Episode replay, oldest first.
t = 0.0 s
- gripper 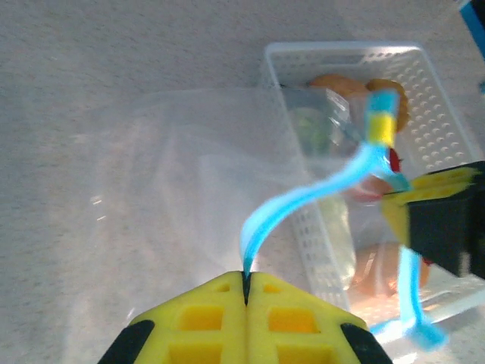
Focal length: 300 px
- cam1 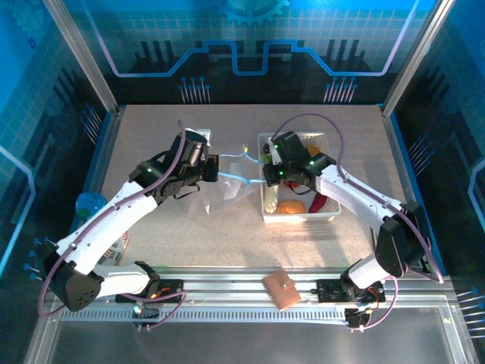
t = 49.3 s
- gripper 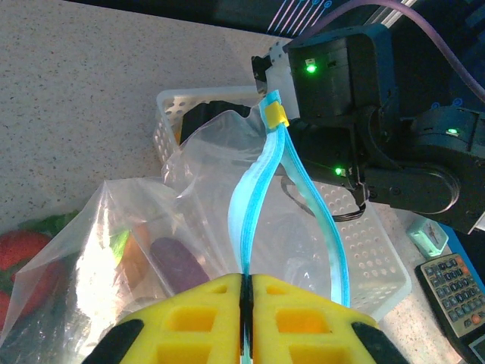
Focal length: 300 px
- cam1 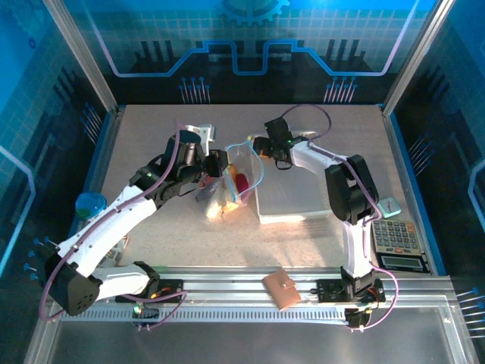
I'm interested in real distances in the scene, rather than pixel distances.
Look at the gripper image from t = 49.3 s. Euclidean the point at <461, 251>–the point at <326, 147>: 597 mm
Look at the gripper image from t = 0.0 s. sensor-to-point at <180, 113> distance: 383 mm
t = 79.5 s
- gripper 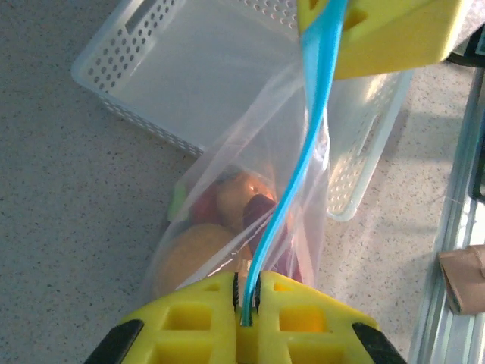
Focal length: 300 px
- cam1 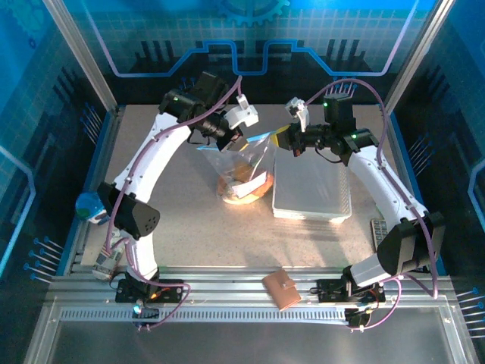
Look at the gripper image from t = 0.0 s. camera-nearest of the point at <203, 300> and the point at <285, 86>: the point at <203, 300>
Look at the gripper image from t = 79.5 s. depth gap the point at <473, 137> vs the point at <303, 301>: 373 mm
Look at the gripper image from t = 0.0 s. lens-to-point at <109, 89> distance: 368 mm
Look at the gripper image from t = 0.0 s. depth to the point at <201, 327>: 73 mm
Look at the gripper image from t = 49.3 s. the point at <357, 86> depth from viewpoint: 193 mm
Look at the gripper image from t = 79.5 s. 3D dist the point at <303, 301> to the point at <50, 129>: 413 mm
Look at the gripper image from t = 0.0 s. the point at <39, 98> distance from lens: 342 mm
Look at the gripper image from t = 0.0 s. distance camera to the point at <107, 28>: 394 mm
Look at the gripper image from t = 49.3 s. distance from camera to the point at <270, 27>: 647 mm
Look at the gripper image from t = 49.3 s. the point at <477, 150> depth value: 177 mm
